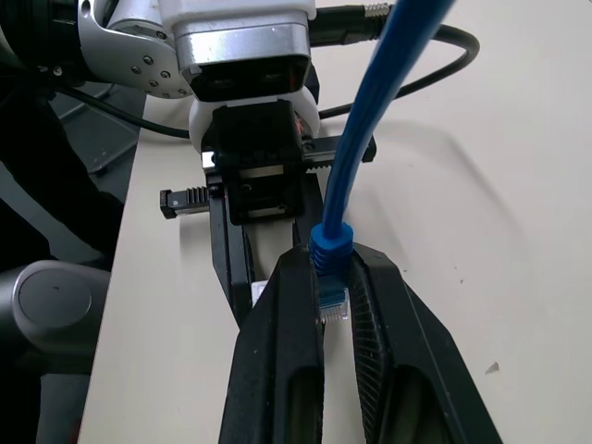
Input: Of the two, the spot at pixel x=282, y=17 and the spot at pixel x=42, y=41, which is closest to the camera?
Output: The spot at pixel x=282, y=17 is nearer.
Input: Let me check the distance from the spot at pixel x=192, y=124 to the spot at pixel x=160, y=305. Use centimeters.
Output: Roughly 9.1 cm.
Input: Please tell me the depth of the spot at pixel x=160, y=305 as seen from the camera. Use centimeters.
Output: I'd estimate 17.9 cm.
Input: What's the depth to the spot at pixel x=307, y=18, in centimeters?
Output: Around 11.1 cm.
